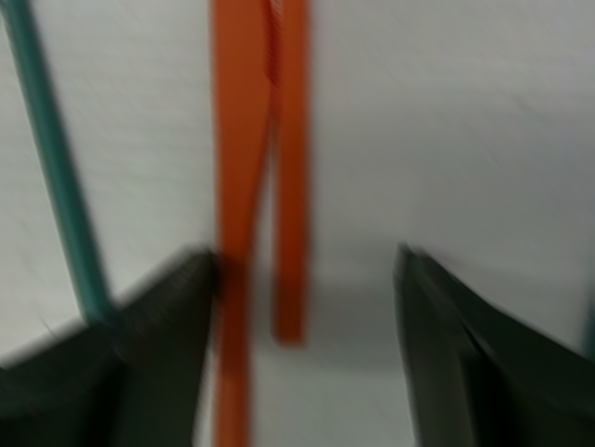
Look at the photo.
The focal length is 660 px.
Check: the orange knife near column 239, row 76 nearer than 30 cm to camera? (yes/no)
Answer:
Yes
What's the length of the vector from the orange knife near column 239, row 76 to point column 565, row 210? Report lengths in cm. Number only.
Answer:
7.8
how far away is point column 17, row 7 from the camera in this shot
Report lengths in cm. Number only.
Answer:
13.7
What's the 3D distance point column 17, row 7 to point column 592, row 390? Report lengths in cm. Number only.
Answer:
12.9
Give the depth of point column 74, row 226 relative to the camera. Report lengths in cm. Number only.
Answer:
15.0
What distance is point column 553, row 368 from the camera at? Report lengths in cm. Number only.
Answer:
8.1
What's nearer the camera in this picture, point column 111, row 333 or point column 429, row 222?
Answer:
point column 111, row 333
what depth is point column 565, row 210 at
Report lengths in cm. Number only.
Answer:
14.6
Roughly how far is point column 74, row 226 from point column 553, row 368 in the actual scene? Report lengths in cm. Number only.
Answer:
10.8
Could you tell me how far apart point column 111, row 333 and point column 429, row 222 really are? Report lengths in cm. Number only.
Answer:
7.8
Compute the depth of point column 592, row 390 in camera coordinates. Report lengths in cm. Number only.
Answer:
7.1
